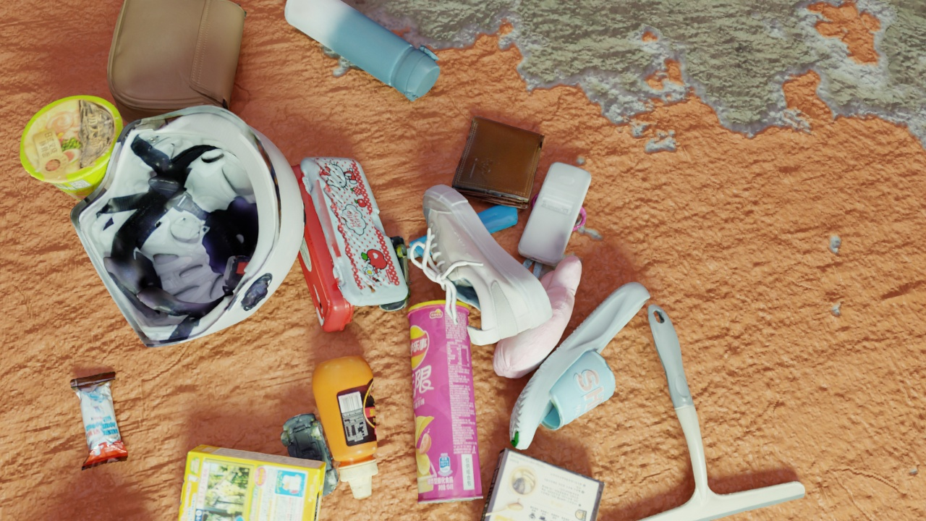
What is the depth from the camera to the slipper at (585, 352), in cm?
73.3
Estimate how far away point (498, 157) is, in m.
0.834
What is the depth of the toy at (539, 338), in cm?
74.3
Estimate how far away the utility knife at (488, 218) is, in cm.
82.6
